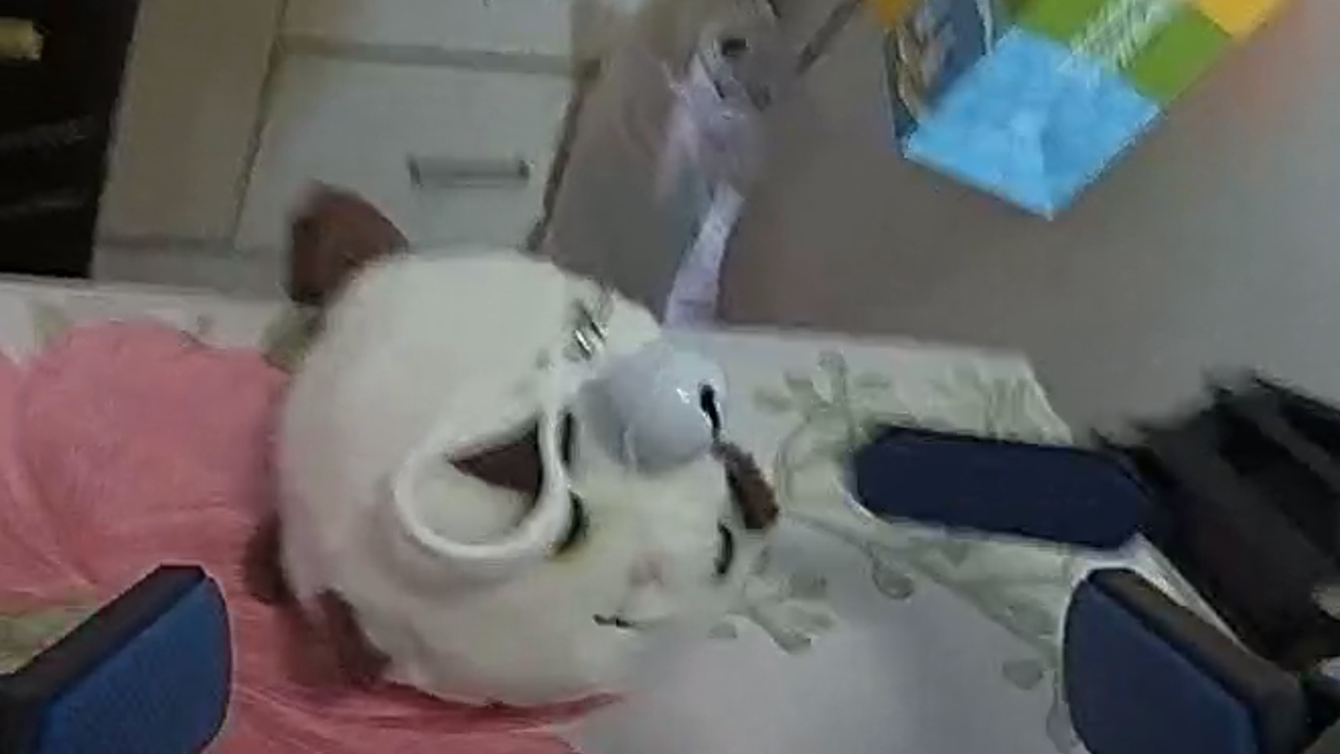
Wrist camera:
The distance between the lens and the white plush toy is 220 millimetres.
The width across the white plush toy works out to 78 millimetres.
